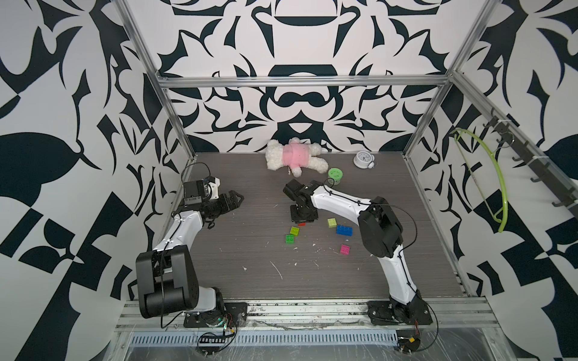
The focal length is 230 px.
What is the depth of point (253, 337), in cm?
71.8
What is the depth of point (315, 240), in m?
0.926
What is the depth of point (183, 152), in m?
1.235
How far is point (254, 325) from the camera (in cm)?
73.1
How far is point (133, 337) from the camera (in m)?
0.715
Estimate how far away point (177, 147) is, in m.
1.146
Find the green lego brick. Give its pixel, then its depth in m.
(290, 238), 0.909 m
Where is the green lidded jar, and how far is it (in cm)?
(335, 175), 107.7 cm
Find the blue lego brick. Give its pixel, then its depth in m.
(348, 232), 0.928 m
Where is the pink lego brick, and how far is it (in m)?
(345, 249), 0.880 m
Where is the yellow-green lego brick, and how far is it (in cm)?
(332, 222), 95.6 cm
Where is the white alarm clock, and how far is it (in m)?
(363, 159), 1.163 m
